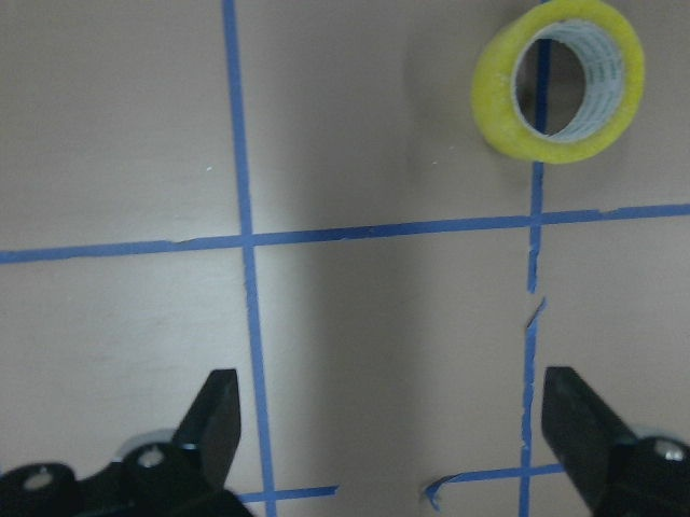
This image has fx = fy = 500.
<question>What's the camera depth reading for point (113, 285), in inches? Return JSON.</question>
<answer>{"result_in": 14.4}</answer>
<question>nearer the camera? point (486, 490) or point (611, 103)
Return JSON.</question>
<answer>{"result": "point (611, 103)"}</answer>
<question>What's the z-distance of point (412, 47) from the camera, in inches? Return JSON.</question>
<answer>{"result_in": 14.6}</answer>
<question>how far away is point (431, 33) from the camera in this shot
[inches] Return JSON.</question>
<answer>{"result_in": 14.6}</answer>
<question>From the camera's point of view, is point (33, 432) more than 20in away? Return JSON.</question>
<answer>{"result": false}</answer>
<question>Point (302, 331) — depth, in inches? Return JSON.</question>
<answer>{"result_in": 15.1}</answer>
